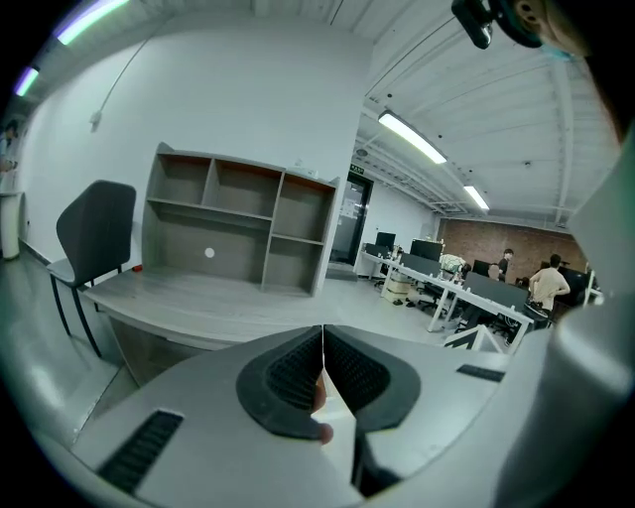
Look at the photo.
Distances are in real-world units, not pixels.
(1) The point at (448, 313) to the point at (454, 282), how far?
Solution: 74.3 cm
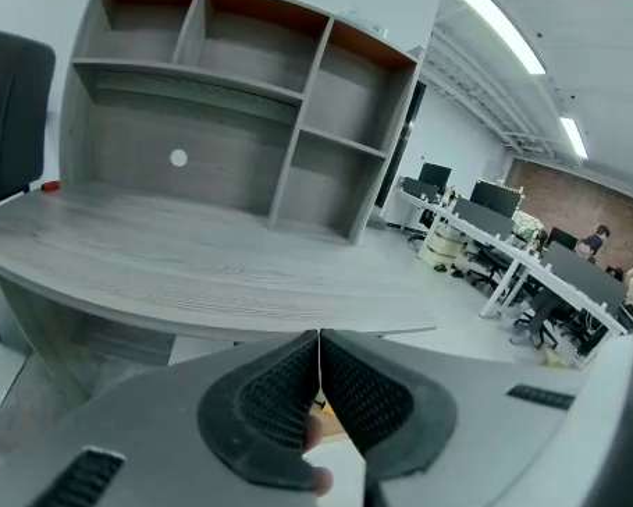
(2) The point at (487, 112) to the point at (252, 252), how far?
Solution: 474.4 cm
